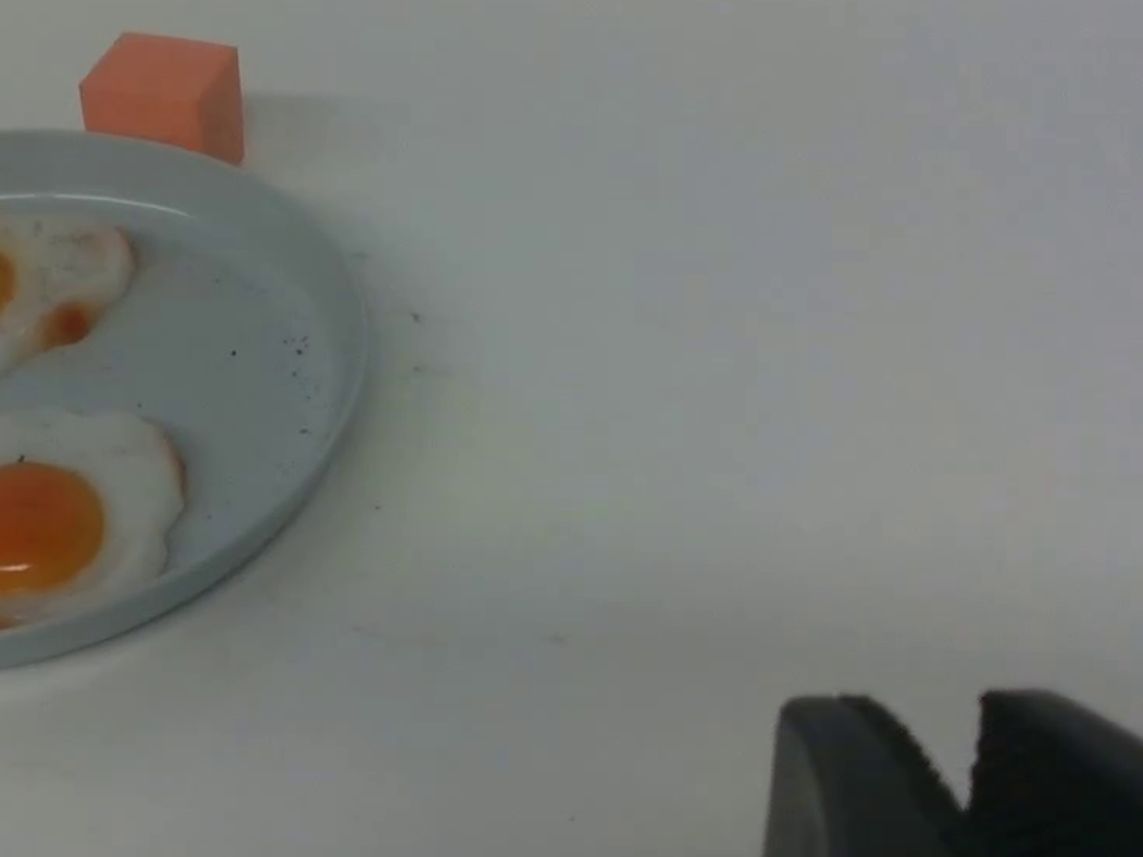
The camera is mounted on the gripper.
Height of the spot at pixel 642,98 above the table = 0.0 inches
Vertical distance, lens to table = 9.1 inches
